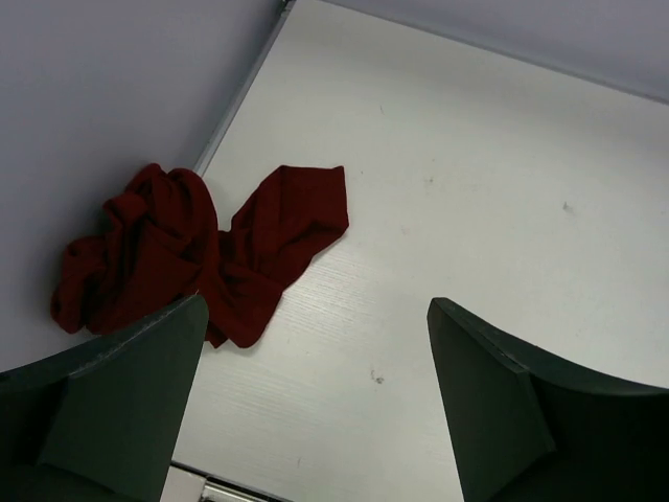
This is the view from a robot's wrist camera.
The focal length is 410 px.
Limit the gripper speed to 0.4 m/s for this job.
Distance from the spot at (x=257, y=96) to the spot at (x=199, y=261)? Around 28.3 centimeters.
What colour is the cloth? Dark red
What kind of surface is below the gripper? It is a flat, white surface with a few small marks on it.
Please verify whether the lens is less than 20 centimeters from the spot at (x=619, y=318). no
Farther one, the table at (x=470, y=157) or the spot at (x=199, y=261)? Farther: the table
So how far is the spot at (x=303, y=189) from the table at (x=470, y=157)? About 24.6 centimeters.
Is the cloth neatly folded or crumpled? The cloth is crumpled.
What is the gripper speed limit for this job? 0.4 m/s
